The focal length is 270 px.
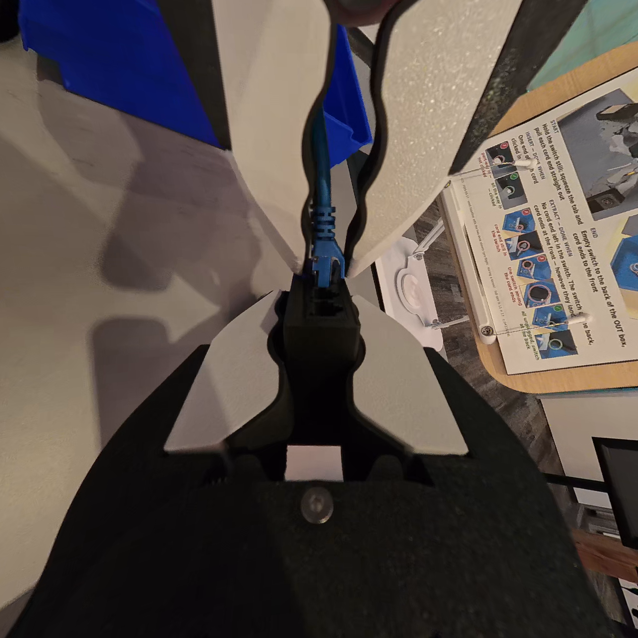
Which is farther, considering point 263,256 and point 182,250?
point 263,256

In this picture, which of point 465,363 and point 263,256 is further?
point 465,363

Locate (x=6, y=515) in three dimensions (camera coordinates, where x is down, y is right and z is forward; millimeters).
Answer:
(112, -177, 152)

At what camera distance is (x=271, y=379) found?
0.258ft

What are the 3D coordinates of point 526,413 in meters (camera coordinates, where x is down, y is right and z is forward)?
(0.998, 2.191, 2.826)

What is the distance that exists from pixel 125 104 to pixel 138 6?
87mm

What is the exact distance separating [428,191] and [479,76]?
1.10 inches

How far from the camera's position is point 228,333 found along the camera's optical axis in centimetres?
9.7

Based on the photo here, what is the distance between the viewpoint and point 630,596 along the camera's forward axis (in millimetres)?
3026

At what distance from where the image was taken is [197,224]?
10.46 inches

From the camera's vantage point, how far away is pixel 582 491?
2958 mm

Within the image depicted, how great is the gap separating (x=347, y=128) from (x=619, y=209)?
0.29m

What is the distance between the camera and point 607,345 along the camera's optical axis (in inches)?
10.66

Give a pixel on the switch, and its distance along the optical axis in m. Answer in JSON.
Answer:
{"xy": [319, 328], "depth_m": 0.083}

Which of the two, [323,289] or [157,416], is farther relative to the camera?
[323,289]

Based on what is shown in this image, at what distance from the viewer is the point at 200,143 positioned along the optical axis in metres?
0.29

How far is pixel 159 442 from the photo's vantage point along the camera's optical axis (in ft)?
0.20

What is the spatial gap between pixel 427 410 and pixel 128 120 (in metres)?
0.34

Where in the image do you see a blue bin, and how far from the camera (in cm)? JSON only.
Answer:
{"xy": [121, 62], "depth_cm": 20.4}
